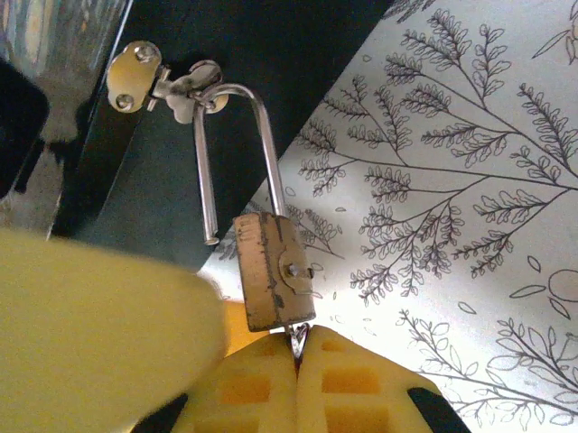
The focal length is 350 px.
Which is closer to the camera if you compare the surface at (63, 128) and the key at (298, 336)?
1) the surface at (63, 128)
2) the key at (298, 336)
2) the key at (298, 336)
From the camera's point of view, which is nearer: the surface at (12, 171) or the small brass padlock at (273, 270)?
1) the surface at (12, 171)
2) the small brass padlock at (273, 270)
2) the small brass padlock at (273, 270)
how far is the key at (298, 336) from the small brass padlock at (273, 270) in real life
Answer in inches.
0.8 inches.
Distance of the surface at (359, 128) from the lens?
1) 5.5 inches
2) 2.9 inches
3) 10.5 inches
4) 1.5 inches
1) 5.5 inches
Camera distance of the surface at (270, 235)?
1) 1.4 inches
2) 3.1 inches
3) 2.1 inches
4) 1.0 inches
2) 3.1 inches
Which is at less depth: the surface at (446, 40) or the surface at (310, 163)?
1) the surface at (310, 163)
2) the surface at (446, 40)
2) the surface at (446, 40)
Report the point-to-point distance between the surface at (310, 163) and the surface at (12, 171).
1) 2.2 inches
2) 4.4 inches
2) 4.4 inches
